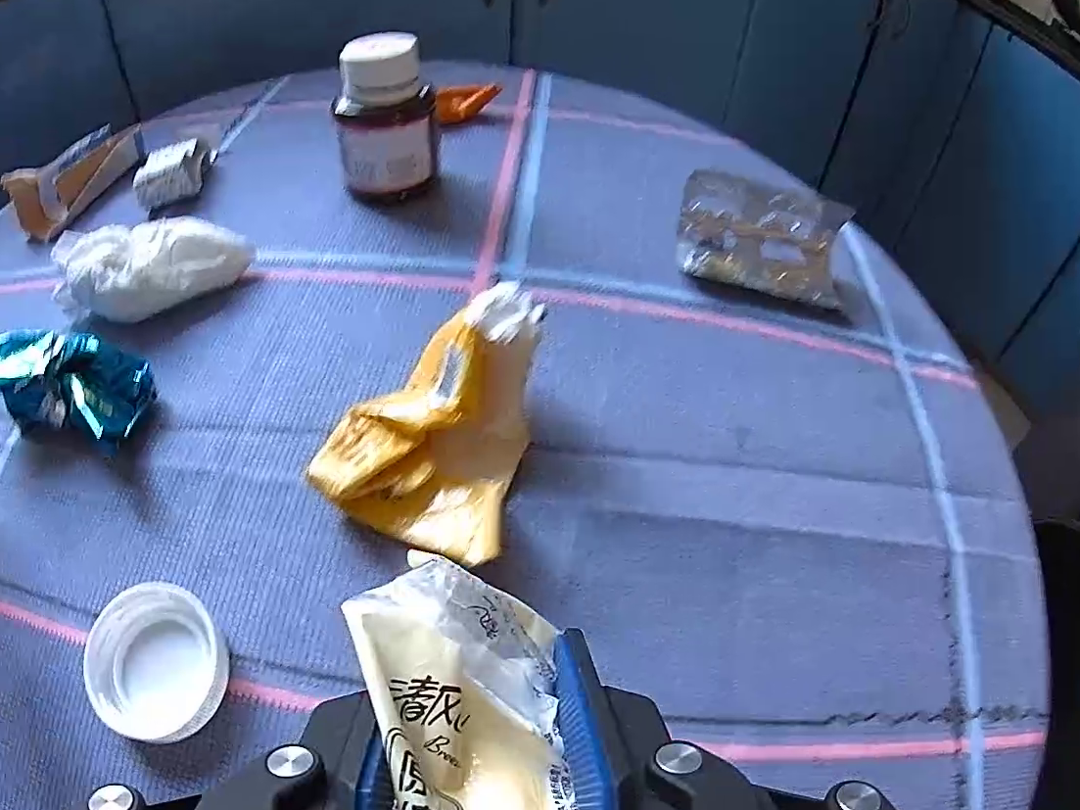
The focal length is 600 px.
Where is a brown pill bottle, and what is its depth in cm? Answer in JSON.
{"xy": [384, 124], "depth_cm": 20.1}
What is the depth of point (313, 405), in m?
0.18
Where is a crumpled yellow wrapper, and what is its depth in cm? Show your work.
Location: (431, 448)
Opposite edges: (393, 538), (483, 291)
Apparent span = √((483 − 393)² + (538 − 291)²) = 263 px
Physical span ≈ 6.8 cm
Distance from the camera = focal length × physical span ÷ apparent span = 600 × 6.8 ÷ 263 = 15.5 cm
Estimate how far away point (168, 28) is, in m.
0.33
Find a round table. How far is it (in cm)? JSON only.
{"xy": [729, 516], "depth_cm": 16.3}
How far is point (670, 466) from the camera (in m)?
0.17
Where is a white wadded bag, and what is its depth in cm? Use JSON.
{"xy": [152, 271], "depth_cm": 18.9}
